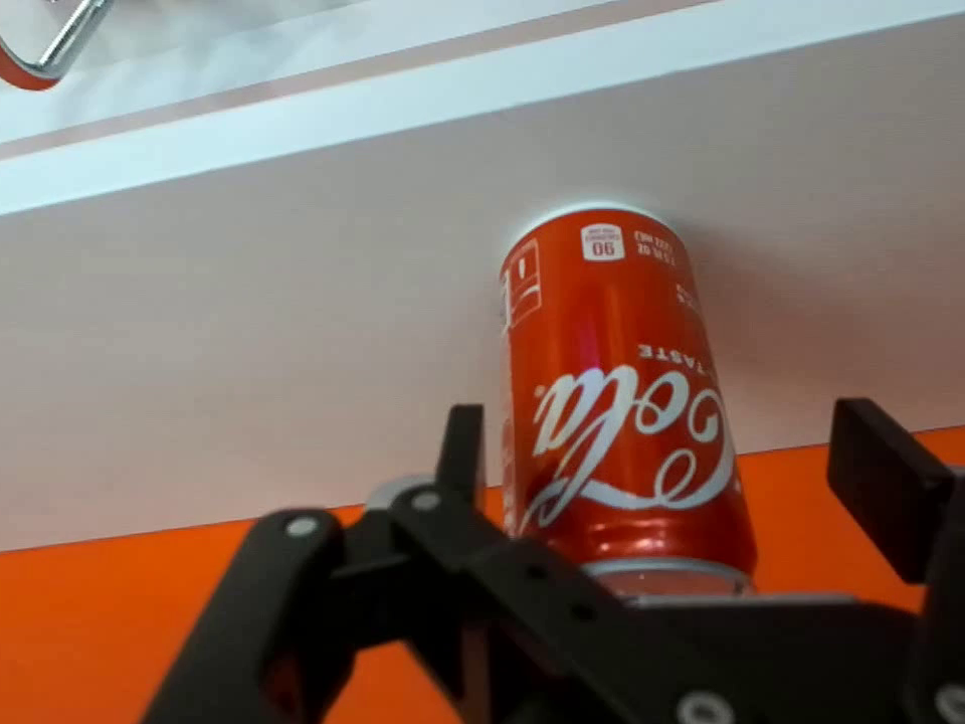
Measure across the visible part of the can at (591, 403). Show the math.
Physical size ~ 5.2 cm
Endpoints: (509, 405), (723, 401)
Size in pixels = sqrt((723 - 509)**2 + (405 - 401)**2) = 214 px
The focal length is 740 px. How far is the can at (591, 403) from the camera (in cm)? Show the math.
Depth = focal length * physical size / size in pixels = 740 * 5.2 / 214 = 18.0 cm
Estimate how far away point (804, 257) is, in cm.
22.8
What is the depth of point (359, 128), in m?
0.187
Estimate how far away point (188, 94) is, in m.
0.638
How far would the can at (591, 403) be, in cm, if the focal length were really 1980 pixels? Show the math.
Depth = focal length * physical size / size in pixels = 1980 * 5.2 / 214 = 48.1 cm
